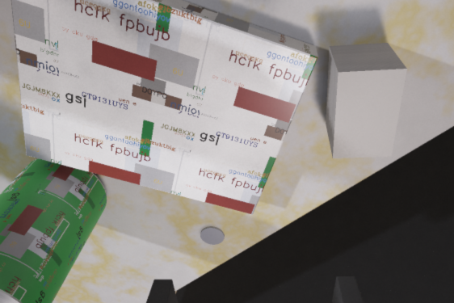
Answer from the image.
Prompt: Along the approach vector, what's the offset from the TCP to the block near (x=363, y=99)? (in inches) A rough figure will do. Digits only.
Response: 4

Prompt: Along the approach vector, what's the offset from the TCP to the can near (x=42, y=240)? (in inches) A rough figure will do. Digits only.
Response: 3

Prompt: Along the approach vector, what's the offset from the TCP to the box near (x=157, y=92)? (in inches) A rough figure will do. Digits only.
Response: 5

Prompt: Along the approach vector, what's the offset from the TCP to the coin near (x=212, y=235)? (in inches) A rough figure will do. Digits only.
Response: 6

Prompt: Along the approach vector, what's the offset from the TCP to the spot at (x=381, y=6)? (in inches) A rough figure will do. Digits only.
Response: 6

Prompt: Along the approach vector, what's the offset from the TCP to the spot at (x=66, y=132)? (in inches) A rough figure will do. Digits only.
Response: 5

